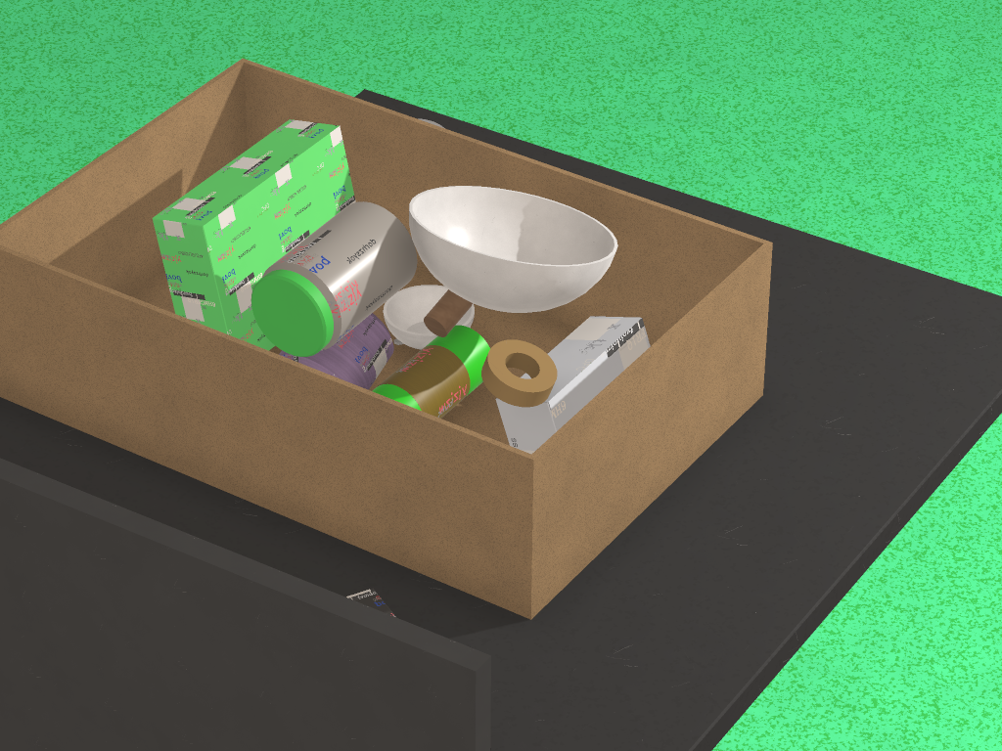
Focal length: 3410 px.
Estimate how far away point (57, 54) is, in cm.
508.0
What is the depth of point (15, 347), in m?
3.136
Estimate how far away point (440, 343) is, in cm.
315.1
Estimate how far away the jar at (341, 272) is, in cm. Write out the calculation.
True size ≈ 16.2 cm
Opposite edges: (265, 335), (402, 223)
Size in the image = sqrt((402 - 265)^2 + (335 - 223)^2) = 177 px
Depth = focal length * true size / size in the image = 3410 * 16.2 / 177 = 312.1 cm
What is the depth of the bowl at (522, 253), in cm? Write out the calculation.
True size ≈ 17.8 cm
Opposite edges: (411, 232), (606, 270)
Size in the image = sqrt((606 - 411)^2 + (270 - 232)^2) = 199 px
Depth = focal length * true size / size in the image = 3410 * 17.8 / 199 = 305.0 cm
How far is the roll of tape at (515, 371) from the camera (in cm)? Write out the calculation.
True size ≈ 6.2 cm
Opposite edges: (486, 359), (552, 388)
Size in the image = sqrt((552 - 486)^2 + (388 - 359)^2) = 72 px
Depth = focal length * true size / size in the image = 3410 * 6.2 / 72 = 293.6 cm
